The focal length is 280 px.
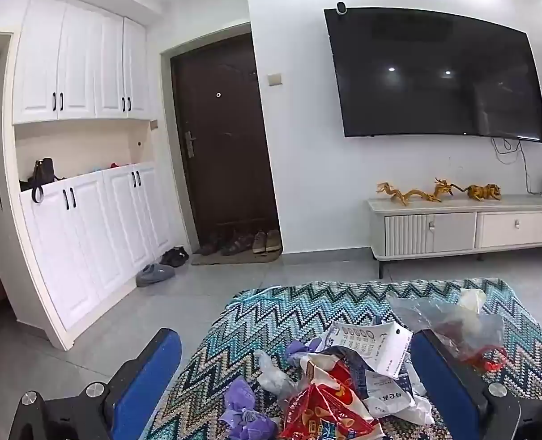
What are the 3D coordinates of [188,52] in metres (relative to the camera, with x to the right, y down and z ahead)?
(-0.832, -1.665, 2.261)

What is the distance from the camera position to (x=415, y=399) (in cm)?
21.9

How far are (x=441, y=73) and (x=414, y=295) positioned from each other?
1.57 meters

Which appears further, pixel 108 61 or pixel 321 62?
pixel 108 61

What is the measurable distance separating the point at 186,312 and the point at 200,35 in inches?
88.89

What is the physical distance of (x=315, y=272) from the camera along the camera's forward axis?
1.72 m

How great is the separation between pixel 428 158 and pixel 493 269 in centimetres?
80.6

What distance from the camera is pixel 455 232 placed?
51.55 inches

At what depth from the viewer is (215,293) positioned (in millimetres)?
1696

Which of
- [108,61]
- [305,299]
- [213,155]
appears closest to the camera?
[305,299]

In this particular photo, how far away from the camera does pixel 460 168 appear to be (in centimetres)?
145.7

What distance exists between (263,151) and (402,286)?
2.00 meters

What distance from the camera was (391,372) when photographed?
215 millimetres

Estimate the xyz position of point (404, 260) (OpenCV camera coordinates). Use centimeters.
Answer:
(84.5, 24.6, 158.7)

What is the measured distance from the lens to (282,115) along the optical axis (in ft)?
5.47

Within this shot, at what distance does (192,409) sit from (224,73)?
2550 mm

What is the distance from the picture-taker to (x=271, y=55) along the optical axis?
1578 millimetres

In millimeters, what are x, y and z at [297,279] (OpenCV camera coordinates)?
(165, 370, 1679)

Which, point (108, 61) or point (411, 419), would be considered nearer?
point (411, 419)

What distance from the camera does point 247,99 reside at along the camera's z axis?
89.30 inches

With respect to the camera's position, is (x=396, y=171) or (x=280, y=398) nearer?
(x=280, y=398)

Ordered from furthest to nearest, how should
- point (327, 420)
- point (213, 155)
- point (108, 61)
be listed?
1. point (213, 155)
2. point (108, 61)
3. point (327, 420)

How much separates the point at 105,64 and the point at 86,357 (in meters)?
2.04
